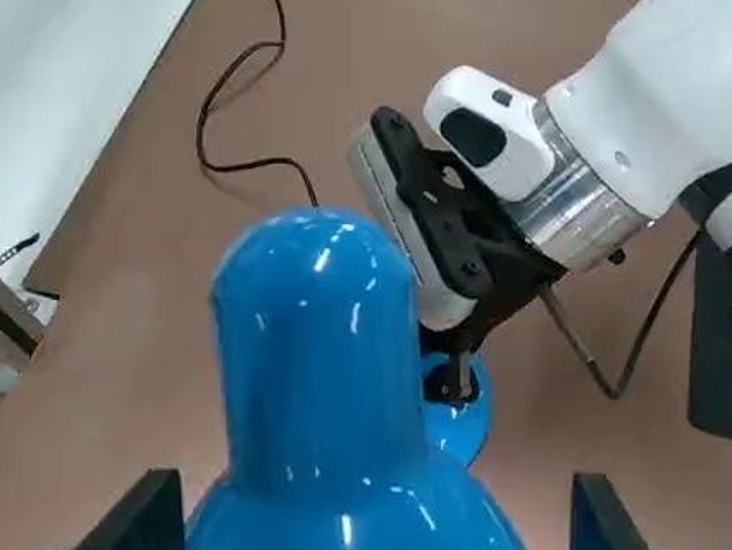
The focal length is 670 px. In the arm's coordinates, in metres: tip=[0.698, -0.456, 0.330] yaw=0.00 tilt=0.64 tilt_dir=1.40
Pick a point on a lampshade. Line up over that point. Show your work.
Lampshade: at (355, 535)
Where the gripper would land: (381, 483)
Gap right in the picture ≈ -0.006 m
Gap up in the picture ≈ -0.013 m
Picture right, in the arm's axes = (cos(yaw), sin(yaw)) = (cos(0.00), sin(0.00)) = (1.000, 0.000)
Picture up, in the arm's axes = (-sin(yaw), cos(yaw)) = (0.000, 1.000)
Move = gap right × picture right + gap up × picture up = -0.006 × (1.000, 0.000) + (-0.013) × (0.000, 1.000) = (-0.006, -0.013) m
Target = tip + move = (0.698, -0.456) + (-0.006, -0.013) = (0.692, -0.469) m
Distance to move = √((-0.006)² + (-0.013)²) = 0.014 m
Lined up before moving (within 0.02 m)? 0.014 < 0.02, so yes
